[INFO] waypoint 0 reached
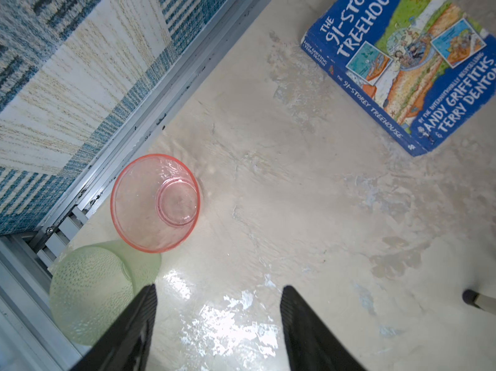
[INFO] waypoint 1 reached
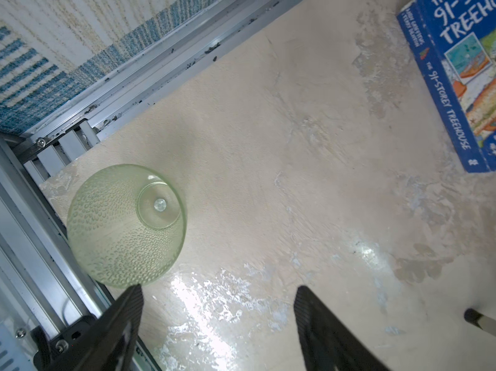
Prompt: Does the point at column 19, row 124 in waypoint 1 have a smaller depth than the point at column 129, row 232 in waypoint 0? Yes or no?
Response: No.

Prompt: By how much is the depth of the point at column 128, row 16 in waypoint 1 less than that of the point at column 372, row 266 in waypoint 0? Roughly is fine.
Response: 8 centimetres.

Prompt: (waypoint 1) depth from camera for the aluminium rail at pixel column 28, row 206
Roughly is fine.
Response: About 19 centimetres.

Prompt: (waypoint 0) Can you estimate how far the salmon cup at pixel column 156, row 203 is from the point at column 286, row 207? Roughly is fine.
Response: About 17 centimetres.

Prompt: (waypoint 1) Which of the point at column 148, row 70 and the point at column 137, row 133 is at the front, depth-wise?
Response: The point at column 137, row 133.

